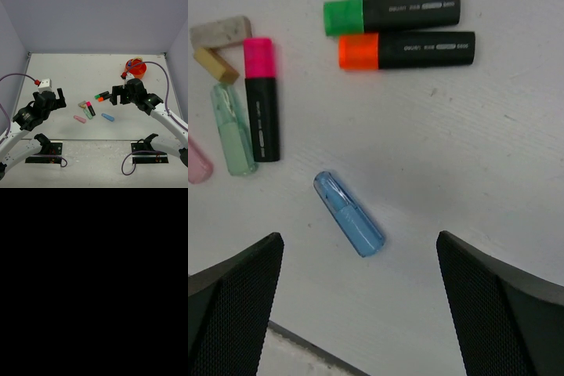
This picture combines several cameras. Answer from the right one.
Under 8 centimetres from my fingertips to the blue eraser at [349, 214]? Write 1 for yes and 0 for no.
0
